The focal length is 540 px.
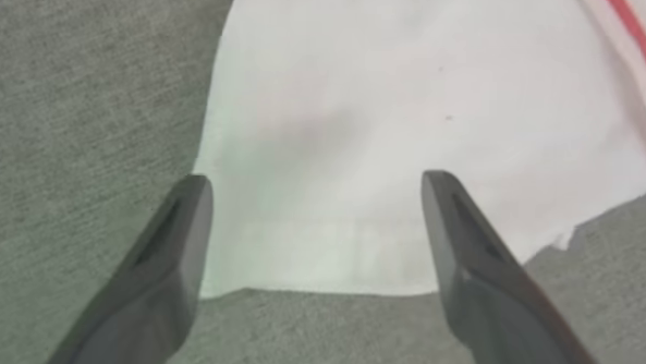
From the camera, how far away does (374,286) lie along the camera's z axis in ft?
0.53

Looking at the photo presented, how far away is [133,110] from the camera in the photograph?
0.15 m

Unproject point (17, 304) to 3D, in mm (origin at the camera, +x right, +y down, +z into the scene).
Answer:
(-81, 32, 148)

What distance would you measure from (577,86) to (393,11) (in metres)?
0.06

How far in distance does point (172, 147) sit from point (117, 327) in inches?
3.31

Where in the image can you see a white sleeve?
(391, 83)

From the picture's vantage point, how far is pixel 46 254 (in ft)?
0.49

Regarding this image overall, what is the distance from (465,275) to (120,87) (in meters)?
0.11

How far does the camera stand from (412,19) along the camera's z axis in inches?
6.07

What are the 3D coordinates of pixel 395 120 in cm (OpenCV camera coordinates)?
(2.0, -1.7, 15.0)

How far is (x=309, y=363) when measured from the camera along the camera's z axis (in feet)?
0.53

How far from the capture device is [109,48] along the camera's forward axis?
147 mm

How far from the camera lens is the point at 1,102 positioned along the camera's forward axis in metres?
0.14

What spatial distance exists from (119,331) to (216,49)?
3.83 inches

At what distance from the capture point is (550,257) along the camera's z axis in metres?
0.17
